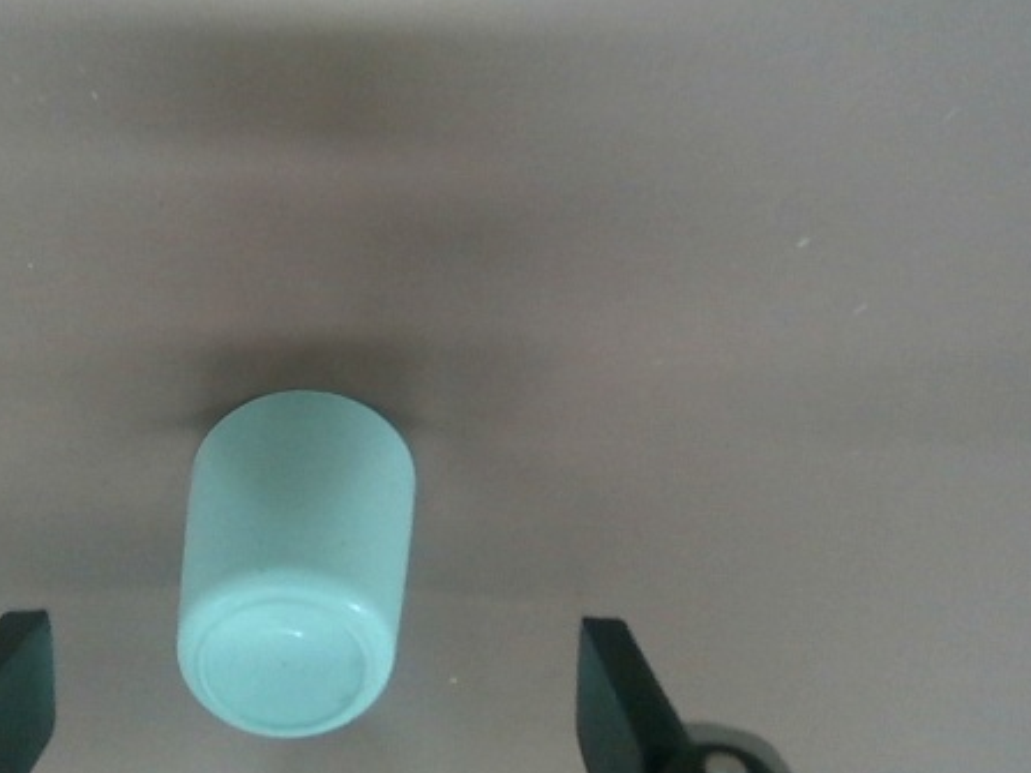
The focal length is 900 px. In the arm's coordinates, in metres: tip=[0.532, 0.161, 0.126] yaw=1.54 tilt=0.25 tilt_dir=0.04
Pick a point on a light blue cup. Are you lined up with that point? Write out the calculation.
Light blue cup: at (303, 476)
Going straight down, the gripper lands at: (337, 353)
Offset right in the image: about -0.009 m
Offset up in the image: about -0.021 m
Image right, in the arm's axes = (cos(yaw), sin(yaw)) = (cos(1.54), sin(1.54)) = (0.031, 1.000)
Image up, in the arm's axes = (-sin(yaw), cos(yaw)) = (-1.000, 0.031)
Move = offset right * image right + offset up * image up = -0.009 * (0.031, 1.000) + (-0.021) * (-1.000, 0.031) = (0.021, -0.010) m
Target = tip + move = (0.532, 0.161) + (0.021, -0.010) = (0.553, 0.151) m
Distance to move = sqrt(0.021^2 + (-0.010)^2) = 0.023 m
Lined up (within 0.02 m)? 0.023 >= 0.02, so no
